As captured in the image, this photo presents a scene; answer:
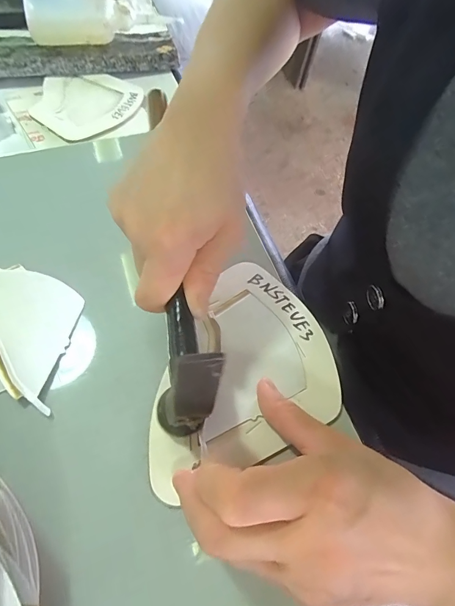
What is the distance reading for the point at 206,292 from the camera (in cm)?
20.6

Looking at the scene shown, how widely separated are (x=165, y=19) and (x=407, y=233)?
0.460 m

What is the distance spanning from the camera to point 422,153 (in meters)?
0.182

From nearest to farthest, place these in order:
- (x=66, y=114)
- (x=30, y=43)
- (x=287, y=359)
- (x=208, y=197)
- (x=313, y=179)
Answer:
(x=208, y=197)
(x=287, y=359)
(x=66, y=114)
(x=30, y=43)
(x=313, y=179)

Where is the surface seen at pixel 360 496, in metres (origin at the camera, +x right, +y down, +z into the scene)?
(0.057, 0.083, 0.161)

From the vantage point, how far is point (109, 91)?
0.435 meters

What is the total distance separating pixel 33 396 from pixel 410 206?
0.803ft

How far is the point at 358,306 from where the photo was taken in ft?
0.867

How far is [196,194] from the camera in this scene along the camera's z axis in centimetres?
20.2

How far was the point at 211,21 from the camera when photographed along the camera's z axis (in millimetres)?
265

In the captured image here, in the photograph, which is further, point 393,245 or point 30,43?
point 30,43

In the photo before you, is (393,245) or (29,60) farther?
(29,60)

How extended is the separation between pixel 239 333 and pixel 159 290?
0.081m

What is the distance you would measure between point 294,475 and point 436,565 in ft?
0.257

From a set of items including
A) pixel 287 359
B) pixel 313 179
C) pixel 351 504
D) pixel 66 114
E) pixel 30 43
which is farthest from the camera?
pixel 313 179

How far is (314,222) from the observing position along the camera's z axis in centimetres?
135.9

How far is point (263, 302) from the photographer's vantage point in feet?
0.905

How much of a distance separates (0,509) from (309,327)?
0.212m

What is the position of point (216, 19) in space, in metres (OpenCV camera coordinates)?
(-0.008, -0.212, 0.266)

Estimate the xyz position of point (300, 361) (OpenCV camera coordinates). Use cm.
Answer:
(5.0, 4.1, 25.4)

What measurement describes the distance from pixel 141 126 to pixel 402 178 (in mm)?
337

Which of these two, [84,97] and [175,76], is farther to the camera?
[175,76]

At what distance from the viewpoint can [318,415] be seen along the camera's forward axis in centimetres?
23.8
